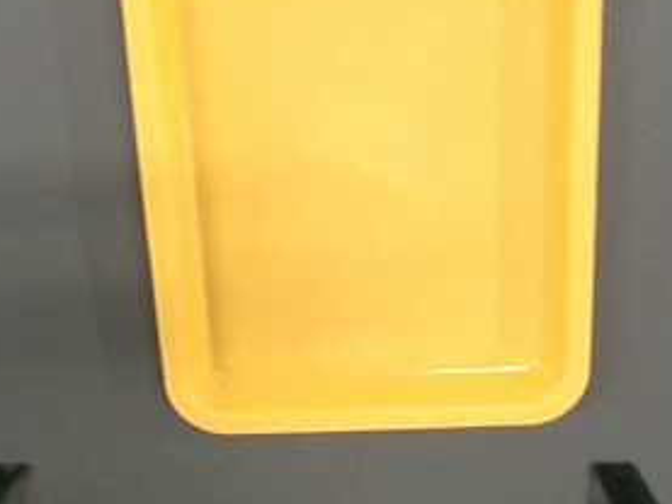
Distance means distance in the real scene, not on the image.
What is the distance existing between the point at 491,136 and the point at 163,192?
199 mm

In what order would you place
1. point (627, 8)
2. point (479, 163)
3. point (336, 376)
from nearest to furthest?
point (627, 8), point (479, 163), point (336, 376)

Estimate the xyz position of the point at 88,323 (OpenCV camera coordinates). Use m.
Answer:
(-0.160, 0.045, 0.619)

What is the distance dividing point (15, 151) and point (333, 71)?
0.203 meters

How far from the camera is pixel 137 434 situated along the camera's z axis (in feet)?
2.125

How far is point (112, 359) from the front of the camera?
0.628 m

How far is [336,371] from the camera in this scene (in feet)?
2.050

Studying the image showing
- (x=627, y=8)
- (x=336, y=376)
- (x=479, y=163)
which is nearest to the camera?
(x=627, y=8)

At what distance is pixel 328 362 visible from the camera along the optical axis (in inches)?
24.49

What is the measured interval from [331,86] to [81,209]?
17.6 cm

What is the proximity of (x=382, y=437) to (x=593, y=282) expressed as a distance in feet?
0.573

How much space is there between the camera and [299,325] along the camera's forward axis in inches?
24.12

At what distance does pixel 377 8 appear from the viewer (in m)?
0.537

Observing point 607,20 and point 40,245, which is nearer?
point 607,20

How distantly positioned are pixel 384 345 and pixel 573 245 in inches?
5.47

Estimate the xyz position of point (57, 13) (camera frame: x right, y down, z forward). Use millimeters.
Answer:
(-165, -141, 546)

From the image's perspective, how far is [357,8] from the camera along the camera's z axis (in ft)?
1.761

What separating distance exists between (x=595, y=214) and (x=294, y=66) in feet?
0.651

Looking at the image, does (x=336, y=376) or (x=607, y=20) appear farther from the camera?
(x=336, y=376)

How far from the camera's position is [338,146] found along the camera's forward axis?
0.568 m

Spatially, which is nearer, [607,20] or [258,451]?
[607,20]

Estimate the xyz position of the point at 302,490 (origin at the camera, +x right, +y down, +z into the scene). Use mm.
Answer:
(-23, 162, 660)

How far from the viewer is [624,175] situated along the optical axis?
0.572 meters
